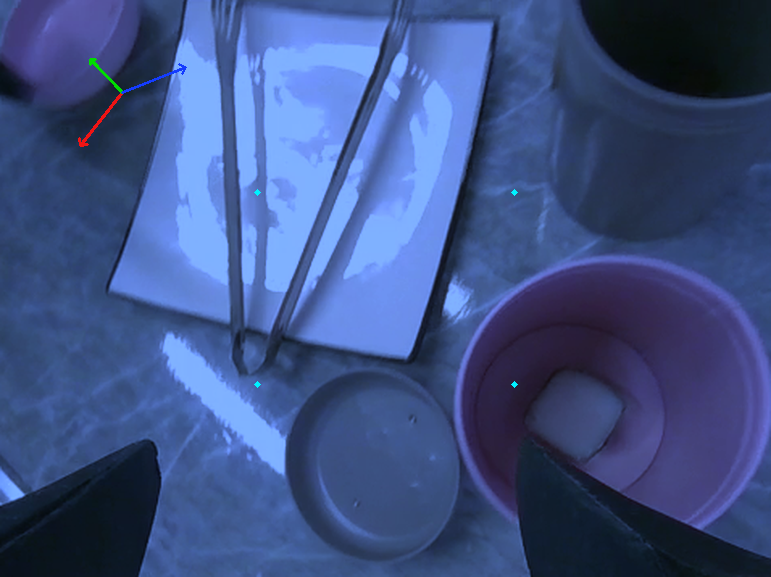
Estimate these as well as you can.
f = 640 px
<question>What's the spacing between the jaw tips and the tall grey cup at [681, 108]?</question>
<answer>18.1 cm</answer>
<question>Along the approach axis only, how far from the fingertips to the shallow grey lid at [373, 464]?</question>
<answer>12.7 cm</answer>
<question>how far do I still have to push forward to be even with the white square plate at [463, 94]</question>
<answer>29.6 cm</answer>
